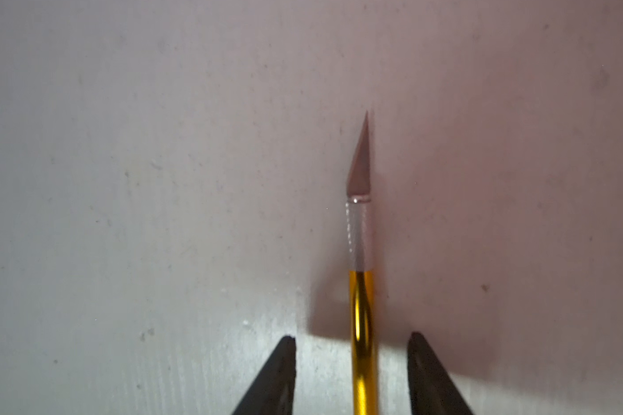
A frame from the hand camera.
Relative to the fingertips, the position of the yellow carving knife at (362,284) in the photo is higher.
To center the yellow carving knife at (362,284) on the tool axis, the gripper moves 0.2 cm right and 1.8 cm up.
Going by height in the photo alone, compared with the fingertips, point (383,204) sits higher.
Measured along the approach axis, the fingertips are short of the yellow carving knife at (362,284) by 0.9 cm.
